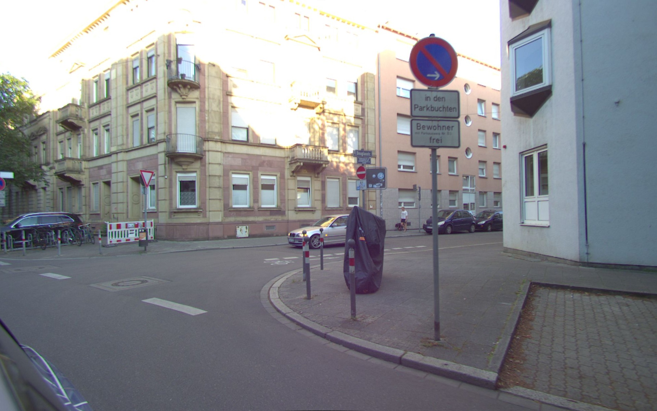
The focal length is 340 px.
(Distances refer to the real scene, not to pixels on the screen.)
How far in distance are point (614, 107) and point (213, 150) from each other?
15957mm

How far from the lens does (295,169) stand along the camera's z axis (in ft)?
64.8

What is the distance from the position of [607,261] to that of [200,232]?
1600cm

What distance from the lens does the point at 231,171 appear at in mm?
18494

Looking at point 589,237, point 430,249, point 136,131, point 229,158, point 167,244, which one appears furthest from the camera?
point 136,131

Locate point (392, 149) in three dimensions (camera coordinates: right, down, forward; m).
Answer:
(5.02, -3.88, 24.76)

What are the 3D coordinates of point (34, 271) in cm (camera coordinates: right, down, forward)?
(-819, 185, 968)

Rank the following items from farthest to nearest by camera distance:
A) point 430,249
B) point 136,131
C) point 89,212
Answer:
1. point 89,212
2. point 136,131
3. point 430,249

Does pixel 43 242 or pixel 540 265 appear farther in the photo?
pixel 43 242

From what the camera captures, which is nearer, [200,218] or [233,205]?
[200,218]

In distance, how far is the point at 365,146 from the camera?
23561 mm

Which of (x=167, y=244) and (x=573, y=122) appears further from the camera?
(x=167, y=244)

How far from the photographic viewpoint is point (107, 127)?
72.5 ft

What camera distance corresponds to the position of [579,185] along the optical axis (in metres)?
7.83

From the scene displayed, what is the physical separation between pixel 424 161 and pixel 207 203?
662 inches

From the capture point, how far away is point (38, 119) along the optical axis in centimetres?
2887

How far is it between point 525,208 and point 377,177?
4439 mm

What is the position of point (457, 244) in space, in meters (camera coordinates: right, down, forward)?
(6.25, 1.82, 15.92)

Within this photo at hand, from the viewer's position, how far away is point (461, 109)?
379 centimetres

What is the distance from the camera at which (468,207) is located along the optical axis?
29555 millimetres

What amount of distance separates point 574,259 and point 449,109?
21.8 ft

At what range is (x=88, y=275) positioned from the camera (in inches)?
330

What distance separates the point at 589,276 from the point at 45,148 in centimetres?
3613
